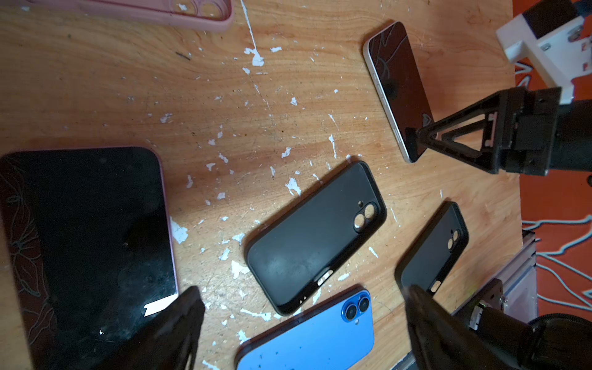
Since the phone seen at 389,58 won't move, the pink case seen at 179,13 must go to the right in the image to meet it.
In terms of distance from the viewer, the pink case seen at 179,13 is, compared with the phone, closer.
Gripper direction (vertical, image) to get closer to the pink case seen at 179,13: up.
